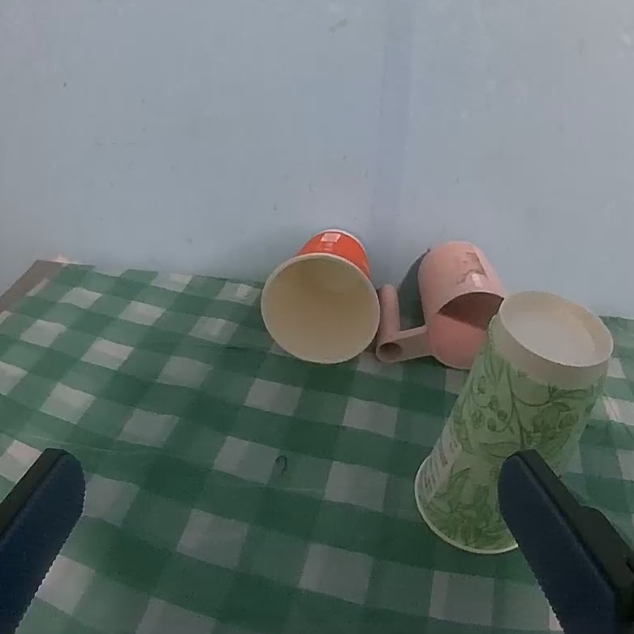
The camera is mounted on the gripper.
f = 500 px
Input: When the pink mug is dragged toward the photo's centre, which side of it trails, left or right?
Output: Right
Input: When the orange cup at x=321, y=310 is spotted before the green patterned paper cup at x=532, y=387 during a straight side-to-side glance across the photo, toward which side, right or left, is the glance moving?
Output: Right
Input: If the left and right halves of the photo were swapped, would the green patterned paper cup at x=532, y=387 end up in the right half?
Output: No
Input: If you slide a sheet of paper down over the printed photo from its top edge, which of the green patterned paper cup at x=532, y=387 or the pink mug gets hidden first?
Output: The pink mug
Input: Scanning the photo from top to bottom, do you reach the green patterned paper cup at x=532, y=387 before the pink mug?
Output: No
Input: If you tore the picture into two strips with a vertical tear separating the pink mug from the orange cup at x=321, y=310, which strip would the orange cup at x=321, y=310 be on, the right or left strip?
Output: Left
